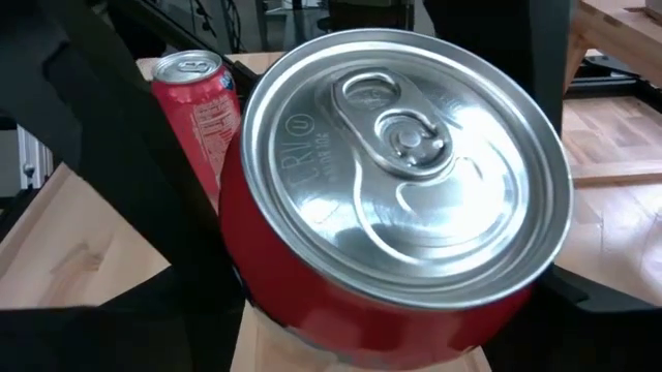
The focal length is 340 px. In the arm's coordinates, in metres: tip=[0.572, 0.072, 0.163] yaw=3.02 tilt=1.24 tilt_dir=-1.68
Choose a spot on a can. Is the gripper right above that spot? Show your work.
Can: at (396, 195)
Spot straight below the gripper: (361, 240)
Offset right in the picture ≈ 0.003 m
Offset up in the picture ≈ -0.030 m (measured in the arm's xy plane; from this camera angle, the point appears above the landing spot)
Picture right, in the arm's axes = (cos(yaw), sin(yaw)) = (cos(3.02), sin(3.02)) = (-0.993, 0.121)
Picture up, in the arm's axes = (-sin(yaw), cos(yaw)) = (-0.121, -0.993)
Move = offset right * picture right + offset up * picture up = 0.003 * (-0.993, 0.121) + (-0.030) * (-0.121, -0.993) = (0.001, 0.030) m
Target = tip + move = (0.572, 0.072) + (0.001, 0.030) = (0.573, 0.102) m
Distance to move = sqrt(0.001^2 + 0.030^2) = 0.030 m
Lined up (within 0.02 m)? 0.030 >= 0.02, so no
